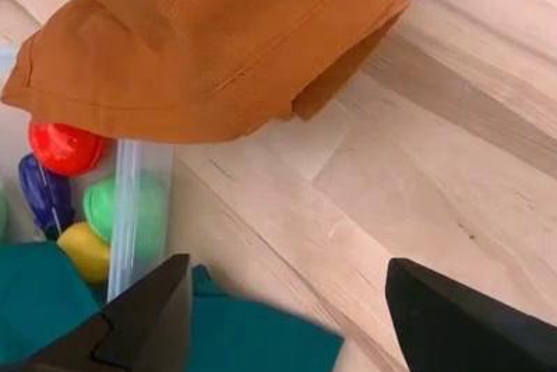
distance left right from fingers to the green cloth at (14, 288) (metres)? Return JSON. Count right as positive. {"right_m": -0.159}
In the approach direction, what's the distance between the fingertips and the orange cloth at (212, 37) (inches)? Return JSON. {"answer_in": 0.7}
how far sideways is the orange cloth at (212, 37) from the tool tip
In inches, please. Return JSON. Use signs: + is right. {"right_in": -0.7}
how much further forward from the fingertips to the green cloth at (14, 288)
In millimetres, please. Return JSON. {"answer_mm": 153}
